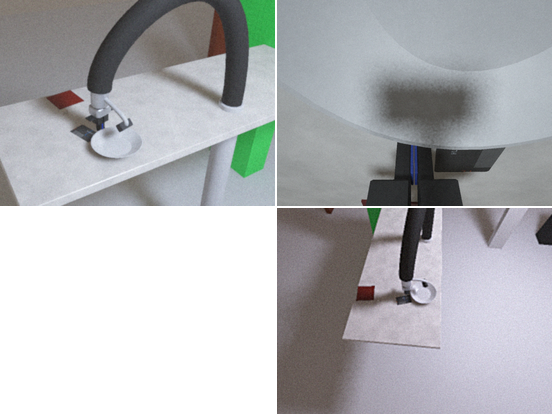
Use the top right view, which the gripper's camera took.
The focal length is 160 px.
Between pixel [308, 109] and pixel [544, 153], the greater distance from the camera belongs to pixel [544, 153].
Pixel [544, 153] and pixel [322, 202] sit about 12 in from each other.
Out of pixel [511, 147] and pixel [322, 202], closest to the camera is pixel [511, 147].
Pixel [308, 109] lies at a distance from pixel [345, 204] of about 10 in.
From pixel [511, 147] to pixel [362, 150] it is 5 in.
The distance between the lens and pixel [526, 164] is 6 in.
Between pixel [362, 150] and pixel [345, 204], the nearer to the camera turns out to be pixel [362, 150].
